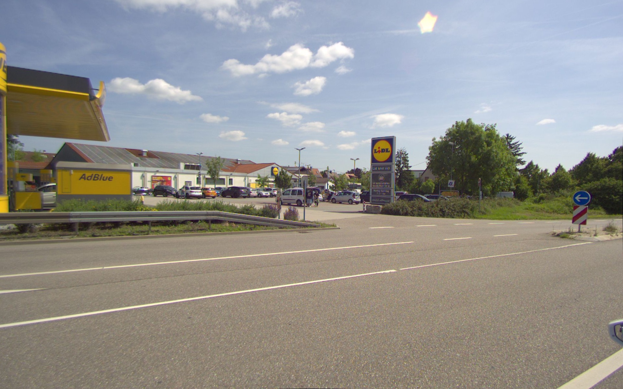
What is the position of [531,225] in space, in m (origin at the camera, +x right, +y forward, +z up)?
(11.11, 16.29, -1.42)

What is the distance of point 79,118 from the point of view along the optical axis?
19.1 m

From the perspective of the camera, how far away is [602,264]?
7307 millimetres

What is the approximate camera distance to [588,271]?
6507mm

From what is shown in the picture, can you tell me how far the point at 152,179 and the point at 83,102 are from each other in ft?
138

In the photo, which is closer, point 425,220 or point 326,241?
point 326,241

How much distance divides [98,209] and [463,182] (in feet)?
102

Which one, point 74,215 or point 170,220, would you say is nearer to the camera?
point 74,215

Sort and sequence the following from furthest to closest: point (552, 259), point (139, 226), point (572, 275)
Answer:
point (139, 226) > point (552, 259) > point (572, 275)

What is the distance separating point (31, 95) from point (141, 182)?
137 feet

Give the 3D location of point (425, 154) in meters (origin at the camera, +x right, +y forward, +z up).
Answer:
(11.04, 31.55, 4.05)

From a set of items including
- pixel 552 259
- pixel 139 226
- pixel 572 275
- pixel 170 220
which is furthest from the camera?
pixel 170 220

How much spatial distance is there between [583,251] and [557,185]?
55919 millimetres

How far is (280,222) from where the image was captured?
43.6ft

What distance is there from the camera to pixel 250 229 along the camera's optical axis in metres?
12.3

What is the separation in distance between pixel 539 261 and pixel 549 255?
97cm

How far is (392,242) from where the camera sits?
9889 mm

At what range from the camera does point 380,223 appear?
15769 millimetres

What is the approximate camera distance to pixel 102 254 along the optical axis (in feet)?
24.3

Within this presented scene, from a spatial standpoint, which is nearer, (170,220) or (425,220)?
(170,220)

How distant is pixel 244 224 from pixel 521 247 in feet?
31.9

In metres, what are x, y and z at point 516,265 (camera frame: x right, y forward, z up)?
(4.38, 6.90, -1.43)

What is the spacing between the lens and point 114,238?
976 centimetres
